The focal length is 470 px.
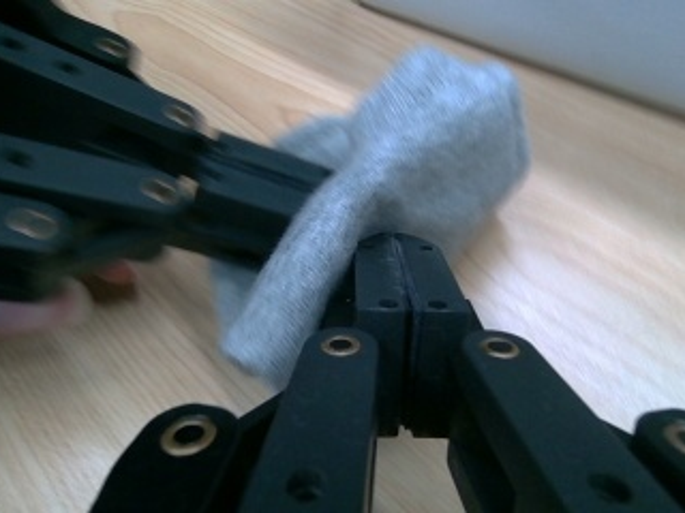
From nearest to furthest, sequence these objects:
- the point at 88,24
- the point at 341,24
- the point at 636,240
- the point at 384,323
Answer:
the point at 384,323, the point at 88,24, the point at 636,240, the point at 341,24

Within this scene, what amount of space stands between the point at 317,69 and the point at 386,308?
143mm

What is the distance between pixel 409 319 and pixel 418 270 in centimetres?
1.2

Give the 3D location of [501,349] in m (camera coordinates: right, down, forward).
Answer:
(0.024, 0.014, 0.068)

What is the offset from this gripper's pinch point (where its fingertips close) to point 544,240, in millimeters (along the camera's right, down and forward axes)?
(46, -11, 18)

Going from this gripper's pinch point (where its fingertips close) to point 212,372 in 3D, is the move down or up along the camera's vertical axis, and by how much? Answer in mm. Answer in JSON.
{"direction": "down", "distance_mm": 25}

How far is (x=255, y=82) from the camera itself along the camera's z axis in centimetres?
18.8

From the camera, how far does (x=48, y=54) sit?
9.0 cm

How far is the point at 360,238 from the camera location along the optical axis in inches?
3.61

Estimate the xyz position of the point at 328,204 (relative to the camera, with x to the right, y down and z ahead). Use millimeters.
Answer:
(-3, -10, 87)

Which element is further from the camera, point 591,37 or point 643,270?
point 591,37

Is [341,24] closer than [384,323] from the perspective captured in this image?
No

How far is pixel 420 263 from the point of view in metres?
0.084

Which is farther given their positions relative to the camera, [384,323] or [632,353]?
[632,353]

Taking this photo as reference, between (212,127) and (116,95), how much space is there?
85 millimetres

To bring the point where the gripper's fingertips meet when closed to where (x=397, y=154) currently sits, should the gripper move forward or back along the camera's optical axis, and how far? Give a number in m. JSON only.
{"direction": "back", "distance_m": 0.026}

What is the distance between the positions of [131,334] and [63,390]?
22mm

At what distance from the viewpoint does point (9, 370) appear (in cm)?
13.4

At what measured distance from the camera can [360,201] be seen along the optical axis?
88 mm

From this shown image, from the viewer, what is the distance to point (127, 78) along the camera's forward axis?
0.105m

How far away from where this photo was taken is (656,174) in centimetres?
13.6

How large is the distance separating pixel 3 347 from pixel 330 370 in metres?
0.126

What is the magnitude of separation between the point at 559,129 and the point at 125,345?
0.150 meters

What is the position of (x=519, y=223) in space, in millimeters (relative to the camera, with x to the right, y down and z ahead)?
(52, -10, 134)

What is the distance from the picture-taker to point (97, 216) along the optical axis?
83mm

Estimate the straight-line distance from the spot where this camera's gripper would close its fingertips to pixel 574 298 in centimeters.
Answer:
5.0

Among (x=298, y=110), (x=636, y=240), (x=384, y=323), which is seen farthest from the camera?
(x=298, y=110)
